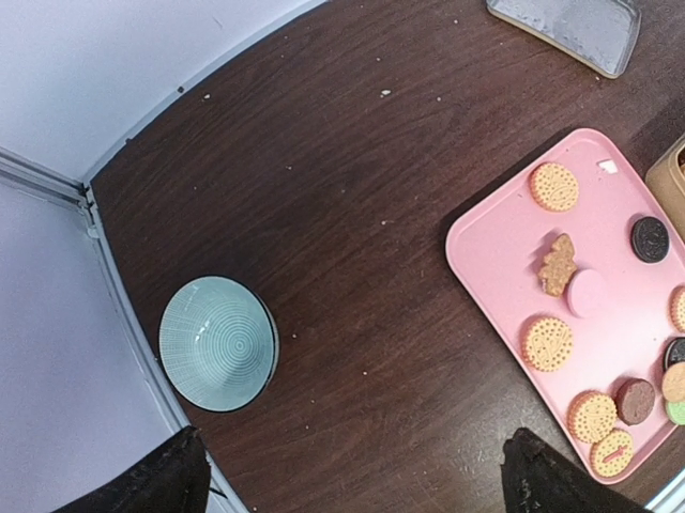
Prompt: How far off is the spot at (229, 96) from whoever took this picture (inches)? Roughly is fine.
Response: It's 15 inches away.

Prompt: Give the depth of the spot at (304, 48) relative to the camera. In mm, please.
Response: 369 millimeters from the camera.

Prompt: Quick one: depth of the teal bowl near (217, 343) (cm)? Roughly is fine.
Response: Roughly 30 centimeters from the viewpoint.

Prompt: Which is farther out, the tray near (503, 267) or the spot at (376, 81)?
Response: The spot at (376, 81) is more distant.

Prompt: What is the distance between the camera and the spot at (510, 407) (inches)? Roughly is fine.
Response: 11 inches or so.

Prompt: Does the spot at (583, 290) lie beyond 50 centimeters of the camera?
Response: no

